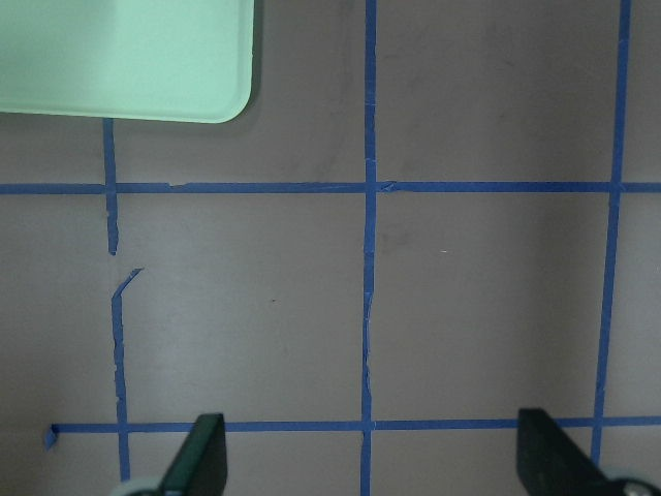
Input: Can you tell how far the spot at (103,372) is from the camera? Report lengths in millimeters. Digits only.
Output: 469
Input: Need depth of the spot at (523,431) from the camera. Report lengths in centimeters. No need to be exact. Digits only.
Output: 14
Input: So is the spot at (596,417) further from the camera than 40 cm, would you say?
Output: Yes
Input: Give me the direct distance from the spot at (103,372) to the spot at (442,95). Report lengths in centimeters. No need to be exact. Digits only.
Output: 42
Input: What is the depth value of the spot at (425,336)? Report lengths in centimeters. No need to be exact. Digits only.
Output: 47
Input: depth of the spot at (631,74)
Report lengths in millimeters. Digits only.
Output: 447
